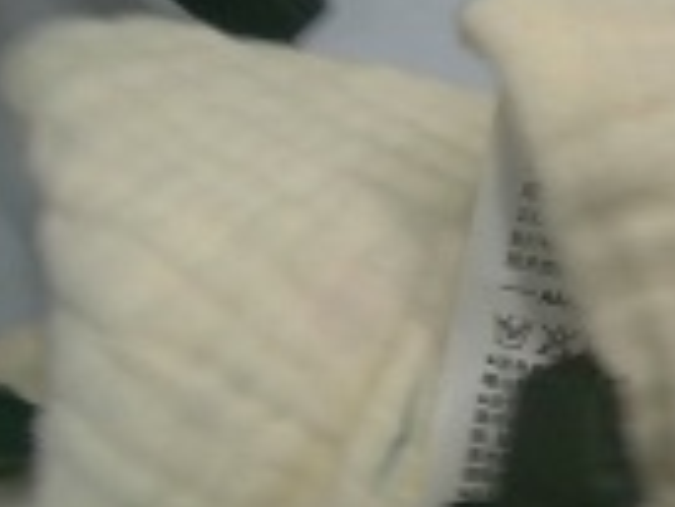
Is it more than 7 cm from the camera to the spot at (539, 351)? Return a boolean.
true
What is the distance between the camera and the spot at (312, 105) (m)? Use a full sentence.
In camera coordinates, the spot at (312, 105) has a depth of 0.16 m.
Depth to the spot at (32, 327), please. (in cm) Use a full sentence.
Looking through the camera, the spot at (32, 327) is about 18 cm away.
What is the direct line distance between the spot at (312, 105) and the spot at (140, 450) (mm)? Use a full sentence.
The spot at (312, 105) and the spot at (140, 450) are 60 mm apart.
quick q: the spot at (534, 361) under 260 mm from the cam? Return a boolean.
true
